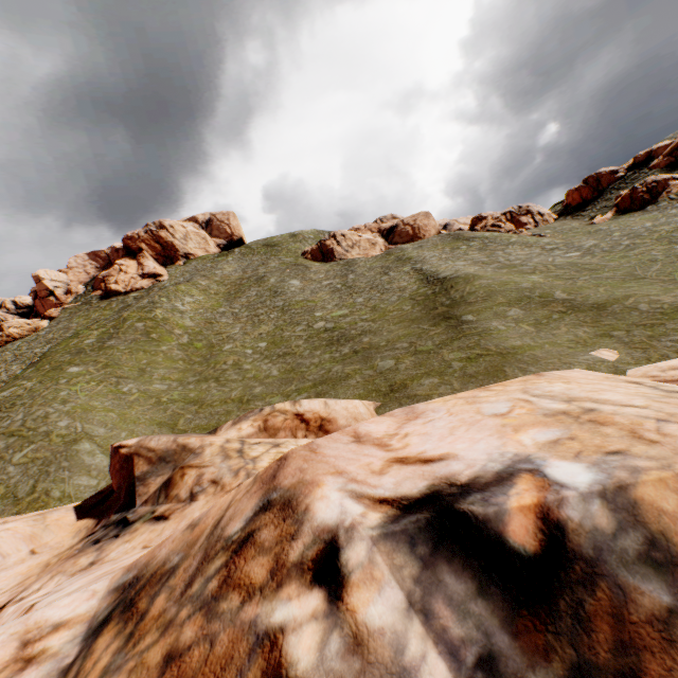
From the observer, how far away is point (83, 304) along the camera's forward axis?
209 feet

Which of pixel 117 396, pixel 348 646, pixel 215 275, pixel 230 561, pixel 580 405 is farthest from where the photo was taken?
pixel 215 275

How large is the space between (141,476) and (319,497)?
1165 centimetres

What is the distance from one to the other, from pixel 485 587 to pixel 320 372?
21.2 metres

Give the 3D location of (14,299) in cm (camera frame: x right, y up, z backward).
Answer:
(-6932, 848, -7238)

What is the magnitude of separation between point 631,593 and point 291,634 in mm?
2152

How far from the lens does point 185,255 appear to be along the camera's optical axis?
74812 mm

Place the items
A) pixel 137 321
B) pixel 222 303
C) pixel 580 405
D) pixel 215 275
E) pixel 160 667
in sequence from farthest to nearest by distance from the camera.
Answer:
pixel 215 275, pixel 222 303, pixel 137 321, pixel 580 405, pixel 160 667

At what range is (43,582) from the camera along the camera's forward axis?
27.0 ft

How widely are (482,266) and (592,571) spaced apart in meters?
33.8

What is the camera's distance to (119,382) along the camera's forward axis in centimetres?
2461

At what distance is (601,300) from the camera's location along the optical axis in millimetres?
19438

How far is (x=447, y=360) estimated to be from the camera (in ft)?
59.5

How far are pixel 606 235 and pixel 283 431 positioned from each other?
3912 centimetres

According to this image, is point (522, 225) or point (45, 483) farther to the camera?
point (522, 225)

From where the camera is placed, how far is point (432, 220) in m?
59.3

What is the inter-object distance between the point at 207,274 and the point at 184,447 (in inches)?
2161

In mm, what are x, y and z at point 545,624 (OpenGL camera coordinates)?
(1279, -1772, -2104)

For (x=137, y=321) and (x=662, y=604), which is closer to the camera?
(x=662, y=604)

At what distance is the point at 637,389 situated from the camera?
4.80 metres

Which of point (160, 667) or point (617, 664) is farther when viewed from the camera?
point (160, 667)

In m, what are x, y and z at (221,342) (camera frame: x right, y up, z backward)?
(-11.57, -0.37, -33.50)

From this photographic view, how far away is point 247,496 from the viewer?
369 cm
